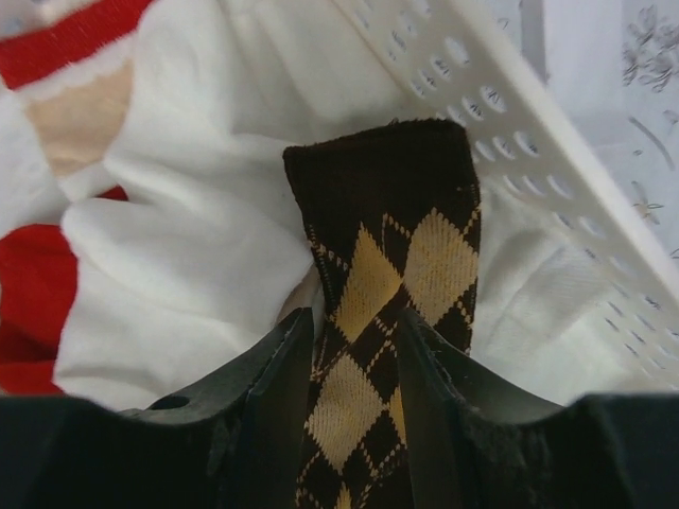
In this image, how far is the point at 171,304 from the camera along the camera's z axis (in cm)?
14.8

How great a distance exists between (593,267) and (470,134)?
5.8 centimetres

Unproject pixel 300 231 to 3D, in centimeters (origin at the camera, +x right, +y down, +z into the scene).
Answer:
(-1.2, -0.7, 14.6)

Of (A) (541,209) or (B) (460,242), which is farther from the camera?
(B) (460,242)

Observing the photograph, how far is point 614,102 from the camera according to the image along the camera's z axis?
0.550 ft

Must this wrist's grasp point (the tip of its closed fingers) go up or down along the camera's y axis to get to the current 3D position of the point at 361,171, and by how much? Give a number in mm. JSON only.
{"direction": "up", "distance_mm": 47}

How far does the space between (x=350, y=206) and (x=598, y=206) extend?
70mm

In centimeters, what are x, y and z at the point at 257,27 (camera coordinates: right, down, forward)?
(-2.8, -7.9, 16.1)

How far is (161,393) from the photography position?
0.546ft

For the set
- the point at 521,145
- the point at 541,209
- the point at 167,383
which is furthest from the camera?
the point at 167,383

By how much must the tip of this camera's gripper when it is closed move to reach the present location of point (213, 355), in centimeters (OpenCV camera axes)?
(-4.8, 1.6, 1.3)

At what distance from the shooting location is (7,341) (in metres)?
0.183

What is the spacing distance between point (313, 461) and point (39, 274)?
0.412 ft

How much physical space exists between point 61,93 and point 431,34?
0.441 feet

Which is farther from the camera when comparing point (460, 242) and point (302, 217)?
point (460, 242)

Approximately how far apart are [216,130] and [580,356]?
7.12 inches

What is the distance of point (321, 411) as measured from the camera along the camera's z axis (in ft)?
0.573

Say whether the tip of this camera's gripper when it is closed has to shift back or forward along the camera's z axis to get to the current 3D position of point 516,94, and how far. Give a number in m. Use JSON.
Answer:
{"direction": "back", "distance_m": 0.043}

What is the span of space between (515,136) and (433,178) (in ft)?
0.119

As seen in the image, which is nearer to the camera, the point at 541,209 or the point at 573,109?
the point at 541,209

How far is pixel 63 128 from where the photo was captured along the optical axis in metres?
0.173

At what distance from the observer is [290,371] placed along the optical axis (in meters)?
0.102

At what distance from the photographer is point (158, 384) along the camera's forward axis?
0.552ft

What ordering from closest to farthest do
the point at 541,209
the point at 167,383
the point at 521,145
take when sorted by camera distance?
the point at 521,145 → the point at 541,209 → the point at 167,383

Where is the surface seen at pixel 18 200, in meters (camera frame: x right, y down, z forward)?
(-0.126, -0.021, 0.184)

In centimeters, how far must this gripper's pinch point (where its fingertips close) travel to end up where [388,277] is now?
1.8

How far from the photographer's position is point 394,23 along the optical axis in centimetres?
13.7
